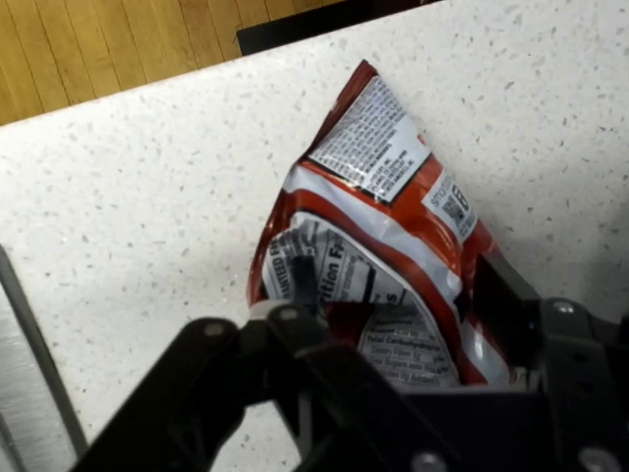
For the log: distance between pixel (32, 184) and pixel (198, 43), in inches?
37.1 inches
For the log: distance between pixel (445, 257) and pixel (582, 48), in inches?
4.6 inches
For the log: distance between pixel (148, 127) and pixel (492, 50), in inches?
5.9 inches
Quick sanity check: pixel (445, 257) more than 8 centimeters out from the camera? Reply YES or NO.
YES
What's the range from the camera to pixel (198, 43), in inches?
41.3 inches
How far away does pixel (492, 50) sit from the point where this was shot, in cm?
20.0 centimeters
